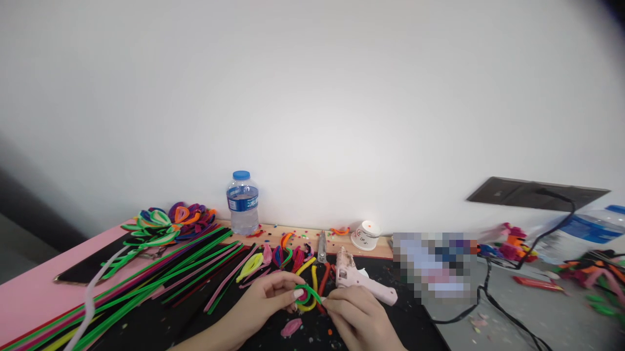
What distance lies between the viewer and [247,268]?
310 mm

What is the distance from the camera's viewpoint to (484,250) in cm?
40.1

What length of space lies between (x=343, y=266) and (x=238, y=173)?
329mm

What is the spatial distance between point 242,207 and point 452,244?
0.524 meters

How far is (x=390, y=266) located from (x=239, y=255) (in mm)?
343

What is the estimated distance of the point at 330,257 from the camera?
36.6cm

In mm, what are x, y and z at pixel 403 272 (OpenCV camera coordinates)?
(232, 328, 391)

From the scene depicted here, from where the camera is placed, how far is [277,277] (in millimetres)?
257

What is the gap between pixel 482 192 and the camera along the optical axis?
34.3cm

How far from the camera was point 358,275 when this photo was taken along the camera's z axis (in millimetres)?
304

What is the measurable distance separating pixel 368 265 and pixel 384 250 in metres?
0.081

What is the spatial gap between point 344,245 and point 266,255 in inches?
7.84

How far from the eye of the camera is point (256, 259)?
1.086ft

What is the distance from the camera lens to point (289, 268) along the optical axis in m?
0.332

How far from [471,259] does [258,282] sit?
0.463 meters

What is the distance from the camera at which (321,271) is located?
328 mm

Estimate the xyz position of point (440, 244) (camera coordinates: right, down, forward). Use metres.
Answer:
(0.342, 0.243, 0.412)

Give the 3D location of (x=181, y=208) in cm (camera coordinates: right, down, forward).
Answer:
(-33.9, 11.4, 39.8)
